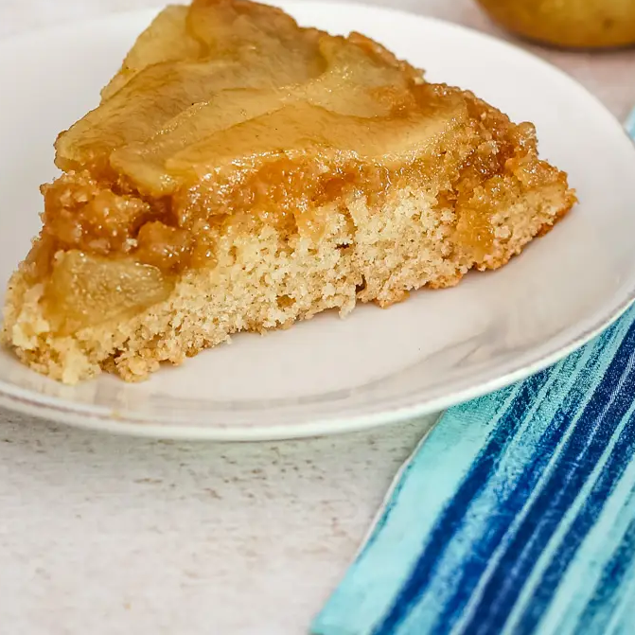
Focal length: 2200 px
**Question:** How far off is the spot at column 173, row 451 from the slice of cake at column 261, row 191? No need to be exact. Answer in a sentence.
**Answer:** I'd say 6cm.

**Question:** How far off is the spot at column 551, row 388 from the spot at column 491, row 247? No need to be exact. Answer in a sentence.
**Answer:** I'd say 3cm.

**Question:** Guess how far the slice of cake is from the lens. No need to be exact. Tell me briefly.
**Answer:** About 46cm from the camera.

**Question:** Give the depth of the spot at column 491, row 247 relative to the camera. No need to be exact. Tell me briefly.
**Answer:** Looks like 48cm.

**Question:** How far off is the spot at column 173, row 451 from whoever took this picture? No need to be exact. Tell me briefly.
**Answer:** About 44cm from the camera.

